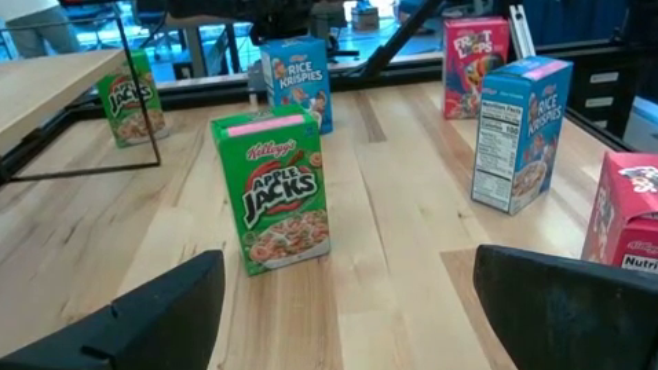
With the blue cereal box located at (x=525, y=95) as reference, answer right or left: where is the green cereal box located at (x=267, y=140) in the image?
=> left
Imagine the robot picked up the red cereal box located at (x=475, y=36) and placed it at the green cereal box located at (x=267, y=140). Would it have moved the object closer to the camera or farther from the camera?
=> closer
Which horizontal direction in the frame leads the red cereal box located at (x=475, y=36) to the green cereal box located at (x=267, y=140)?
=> left
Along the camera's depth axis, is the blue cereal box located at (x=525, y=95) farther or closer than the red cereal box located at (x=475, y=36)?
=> closer
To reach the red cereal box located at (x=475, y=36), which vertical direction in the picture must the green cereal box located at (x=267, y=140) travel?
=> up
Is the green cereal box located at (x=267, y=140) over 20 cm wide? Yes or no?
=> no
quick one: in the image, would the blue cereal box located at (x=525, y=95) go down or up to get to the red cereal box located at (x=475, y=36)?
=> up
